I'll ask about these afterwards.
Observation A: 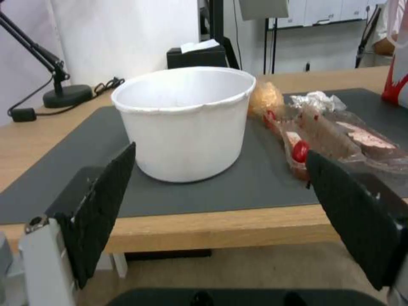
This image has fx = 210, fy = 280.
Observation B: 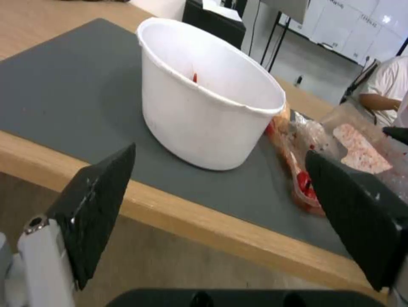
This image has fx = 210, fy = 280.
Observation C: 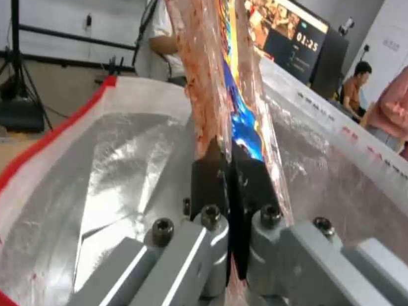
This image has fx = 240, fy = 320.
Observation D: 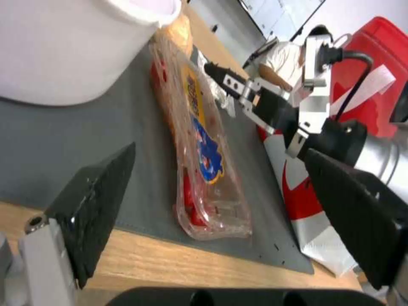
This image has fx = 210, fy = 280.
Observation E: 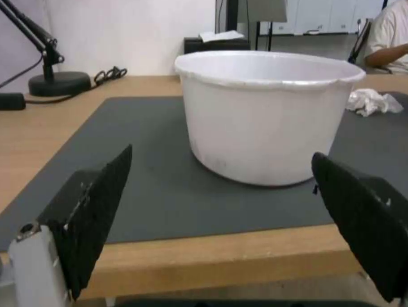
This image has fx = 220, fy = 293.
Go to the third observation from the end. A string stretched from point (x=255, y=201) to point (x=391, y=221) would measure 0.200 m.
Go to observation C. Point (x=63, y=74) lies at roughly 2.434 m from the camera.
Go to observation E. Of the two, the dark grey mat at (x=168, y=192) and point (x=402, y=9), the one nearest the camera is the dark grey mat at (x=168, y=192).
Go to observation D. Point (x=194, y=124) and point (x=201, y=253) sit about 0.104 m from each other.
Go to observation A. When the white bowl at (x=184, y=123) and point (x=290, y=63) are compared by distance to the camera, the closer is the white bowl at (x=184, y=123).
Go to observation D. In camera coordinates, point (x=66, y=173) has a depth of 0.145 m.
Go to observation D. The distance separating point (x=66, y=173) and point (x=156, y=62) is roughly 0.145 m.
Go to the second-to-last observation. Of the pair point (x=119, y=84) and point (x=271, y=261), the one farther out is point (x=271, y=261).
